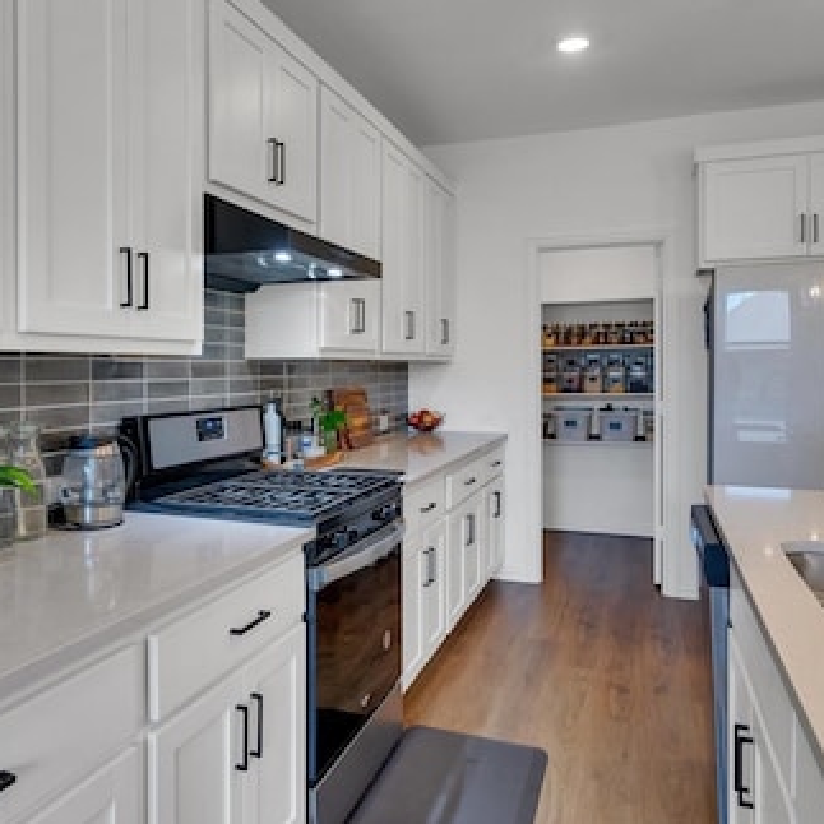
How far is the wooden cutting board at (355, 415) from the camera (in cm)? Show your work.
Edges: (349, 388), (358, 448)
True size: about 30.9 cm
Apparent size = sqrt((358 - 349)^2 + (448 - 388)^2) = 61 px
Focal length: about 710 px
Depth = focal length * true size / apparent size = 710 * 30.9 / 61 = 359.7 cm
